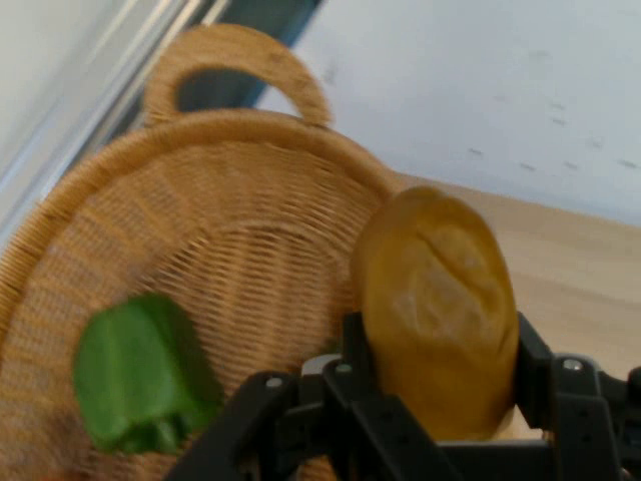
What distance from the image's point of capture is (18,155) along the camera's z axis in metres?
0.498

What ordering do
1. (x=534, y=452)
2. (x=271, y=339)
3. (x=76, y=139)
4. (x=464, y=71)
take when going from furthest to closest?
(x=76, y=139), (x=464, y=71), (x=271, y=339), (x=534, y=452)

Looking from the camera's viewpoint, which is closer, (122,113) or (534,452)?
(534,452)

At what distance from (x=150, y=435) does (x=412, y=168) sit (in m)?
0.231

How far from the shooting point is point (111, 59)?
20.08 inches

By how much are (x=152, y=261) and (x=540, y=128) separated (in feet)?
0.876

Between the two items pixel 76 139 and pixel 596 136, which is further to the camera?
pixel 76 139

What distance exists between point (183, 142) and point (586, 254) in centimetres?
24.3

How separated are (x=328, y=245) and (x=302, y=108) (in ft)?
0.309

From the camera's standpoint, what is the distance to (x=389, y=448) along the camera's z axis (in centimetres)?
10.0

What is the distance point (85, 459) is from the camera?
0.372 metres

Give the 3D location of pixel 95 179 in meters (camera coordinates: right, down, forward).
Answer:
(-0.133, -0.035, 0.360)

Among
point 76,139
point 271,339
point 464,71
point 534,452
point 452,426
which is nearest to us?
point 534,452

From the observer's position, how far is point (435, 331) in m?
0.152

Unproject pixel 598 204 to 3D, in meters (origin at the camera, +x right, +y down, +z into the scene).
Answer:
(0.169, -0.021, 0.373)

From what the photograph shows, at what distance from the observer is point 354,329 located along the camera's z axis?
0.166m

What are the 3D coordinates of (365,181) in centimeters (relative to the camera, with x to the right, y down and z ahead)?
(2.4, -3.2, 32.9)

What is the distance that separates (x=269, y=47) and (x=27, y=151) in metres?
0.292

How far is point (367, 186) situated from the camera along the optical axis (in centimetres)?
33.2

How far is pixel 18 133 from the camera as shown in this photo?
50.2 centimetres

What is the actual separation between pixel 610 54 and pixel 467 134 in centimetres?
10.6

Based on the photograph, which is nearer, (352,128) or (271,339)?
(271,339)

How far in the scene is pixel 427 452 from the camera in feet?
0.323
